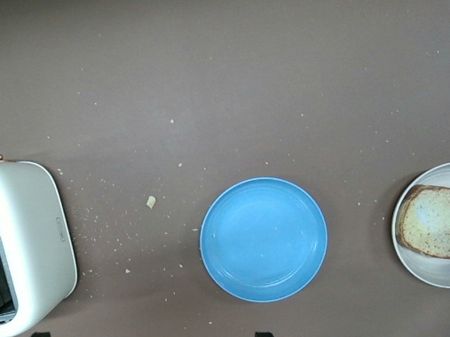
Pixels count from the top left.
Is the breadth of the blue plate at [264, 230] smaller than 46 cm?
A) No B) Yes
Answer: B) Yes
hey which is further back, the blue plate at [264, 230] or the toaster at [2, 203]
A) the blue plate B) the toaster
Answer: A) the blue plate
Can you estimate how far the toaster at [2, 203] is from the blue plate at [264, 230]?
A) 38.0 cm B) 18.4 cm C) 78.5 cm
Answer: A) 38.0 cm
